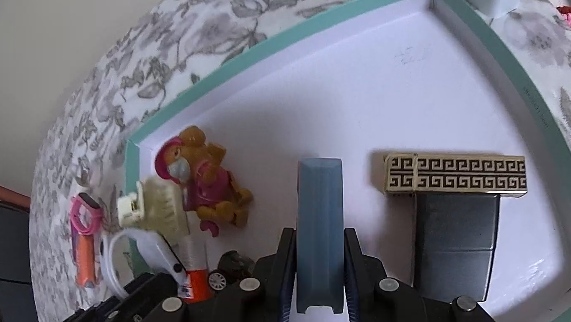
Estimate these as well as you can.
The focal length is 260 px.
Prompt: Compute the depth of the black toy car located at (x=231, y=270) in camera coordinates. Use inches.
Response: 4.9 inches.

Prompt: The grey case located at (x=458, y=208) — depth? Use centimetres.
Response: 9.8 centimetres.

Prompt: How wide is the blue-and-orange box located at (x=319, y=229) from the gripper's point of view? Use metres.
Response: 0.019 metres.

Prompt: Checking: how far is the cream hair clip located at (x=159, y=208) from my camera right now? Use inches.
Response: 6.0 inches.

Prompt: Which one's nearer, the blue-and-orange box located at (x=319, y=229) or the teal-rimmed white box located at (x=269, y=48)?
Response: The blue-and-orange box.

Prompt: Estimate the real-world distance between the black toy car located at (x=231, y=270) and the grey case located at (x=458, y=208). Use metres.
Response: 0.116 metres.

